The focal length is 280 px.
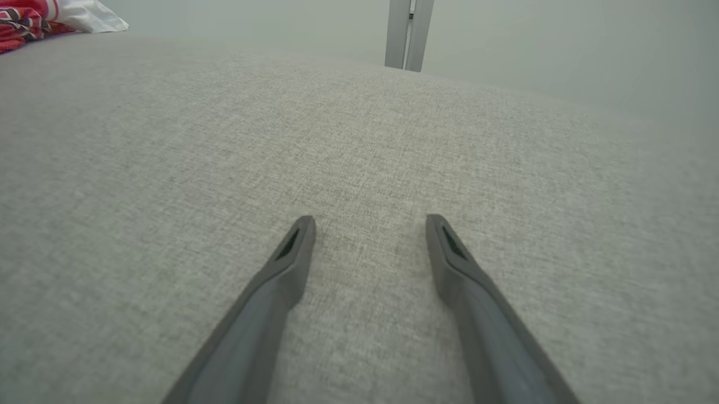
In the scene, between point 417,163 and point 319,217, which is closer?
point 319,217

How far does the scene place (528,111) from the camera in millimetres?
185

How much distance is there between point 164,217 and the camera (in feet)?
0.352

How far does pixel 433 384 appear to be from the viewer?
73mm

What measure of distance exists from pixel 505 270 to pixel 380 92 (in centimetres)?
14.6

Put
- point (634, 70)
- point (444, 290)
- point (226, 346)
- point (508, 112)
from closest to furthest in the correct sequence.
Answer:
point (226, 346)
point (444, 290)
point (508, 112)
point (634, 70)

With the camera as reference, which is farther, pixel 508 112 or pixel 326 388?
pixel 508 112

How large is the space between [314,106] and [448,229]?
0.397 ft

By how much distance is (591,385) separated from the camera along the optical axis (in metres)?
0.073

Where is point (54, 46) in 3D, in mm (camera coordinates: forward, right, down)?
(270, -319, -163)

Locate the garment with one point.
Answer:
(22, 22)

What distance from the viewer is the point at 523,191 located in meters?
0.125

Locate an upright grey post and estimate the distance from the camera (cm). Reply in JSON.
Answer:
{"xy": [408, 33], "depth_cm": 52.2}

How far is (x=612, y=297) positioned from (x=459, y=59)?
20.80 inches

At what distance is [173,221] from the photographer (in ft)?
0.349

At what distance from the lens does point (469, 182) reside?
12.8cm

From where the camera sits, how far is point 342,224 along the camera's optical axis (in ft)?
0.352

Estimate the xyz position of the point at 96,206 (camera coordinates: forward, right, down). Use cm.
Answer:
(11.1, -10.8, 0.2)

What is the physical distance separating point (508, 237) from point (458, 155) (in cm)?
5.2
